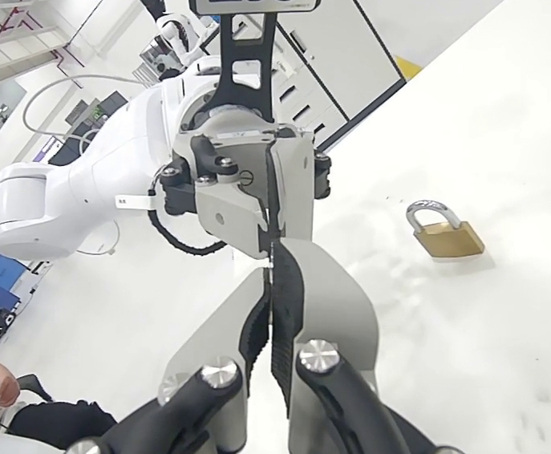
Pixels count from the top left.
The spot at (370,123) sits 57.6 centimeters from the camera.
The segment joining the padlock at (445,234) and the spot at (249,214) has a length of 19.9 centimeters.
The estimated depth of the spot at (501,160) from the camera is 35.1 centimeters.
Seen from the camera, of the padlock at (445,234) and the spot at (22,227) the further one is the spot at (22,227).
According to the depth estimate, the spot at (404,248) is 36.4 centimeters from the camera.
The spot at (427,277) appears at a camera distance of 32.1 centimeters.
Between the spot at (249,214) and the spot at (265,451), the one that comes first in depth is the spot at (249,214).
